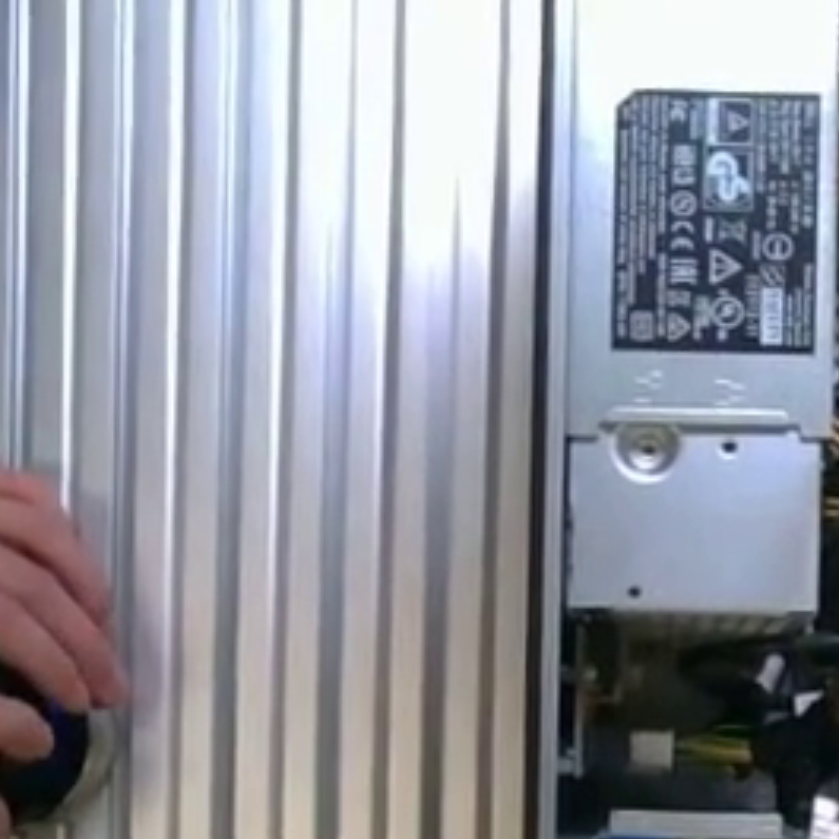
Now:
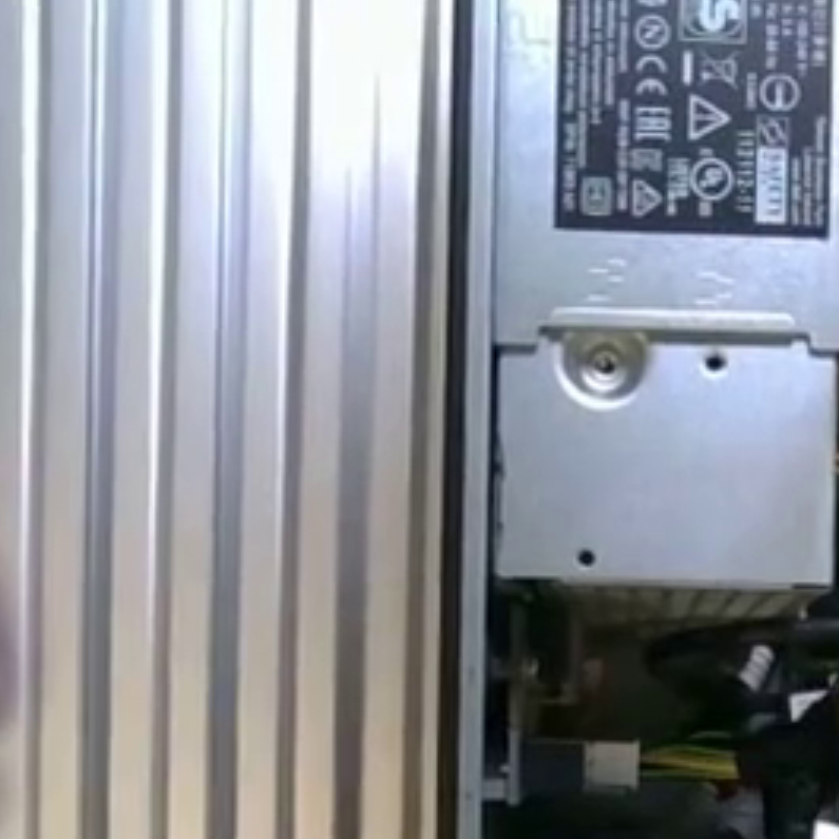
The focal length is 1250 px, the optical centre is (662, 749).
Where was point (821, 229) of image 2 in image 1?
[808, 348]
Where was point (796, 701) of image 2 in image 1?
[800, 700]
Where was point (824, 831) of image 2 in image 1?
[822, 805]
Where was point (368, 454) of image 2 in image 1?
[450, 496]
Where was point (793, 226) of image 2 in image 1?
[787, 346]
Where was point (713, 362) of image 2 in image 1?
[728, 447]
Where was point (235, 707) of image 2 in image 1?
[340, 705]
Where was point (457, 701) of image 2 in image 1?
[539, 698]
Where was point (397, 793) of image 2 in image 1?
[473, 776]
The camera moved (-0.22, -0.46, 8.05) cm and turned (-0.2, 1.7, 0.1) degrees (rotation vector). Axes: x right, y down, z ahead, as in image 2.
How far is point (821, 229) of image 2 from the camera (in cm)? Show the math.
In image 1: (808, 348)
Lens distortion: small
With the camera's turn undone = (808, 348) rotated by (0.2, -1.7, -0.1) degrees = (770, 344)
Shift in y = 344 - 229 = 115 px
Pixels from centre = 344 - 749 = -405 px
Depth = (focal length * move down - pixels from centre * move ahead) / shift = (1250 * (-0.46) - (-405) * 8.05) / 115 = (-575 - (-3260.25)) / 115 = 2685.25 / 115 = 23.4 cm
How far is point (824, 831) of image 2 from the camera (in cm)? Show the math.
In image 1: (822, 805)
Lens distortion: small
With the camera's turn undone = (822, 805) rotated by (0.2, -1.7, -0.1) degrees = (785, 800)
Shift in x = 785 - 824 = -39 px
Pixels from centre = 785 - 662 = 123 px
Depth = (focal length * move right - pixels from centre * move ahead) / shift = (1250 * (-0.22) - 123 * 8.05) / (-39) = (-275 - 990.15) / (-39) = -1265.15 / (-39) = 32.4 cm
